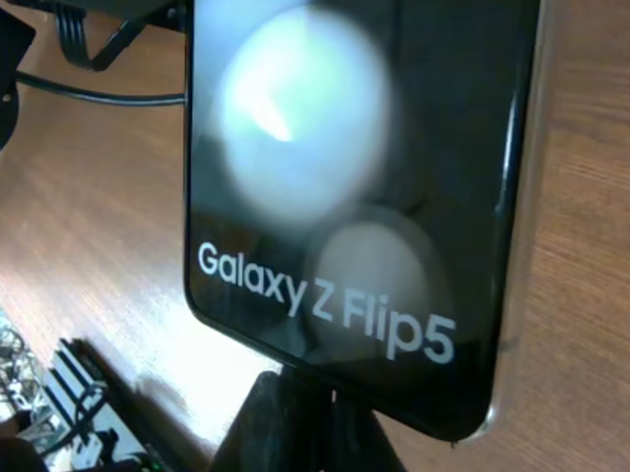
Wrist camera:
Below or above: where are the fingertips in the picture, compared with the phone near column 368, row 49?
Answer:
below
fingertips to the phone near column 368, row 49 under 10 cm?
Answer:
yes
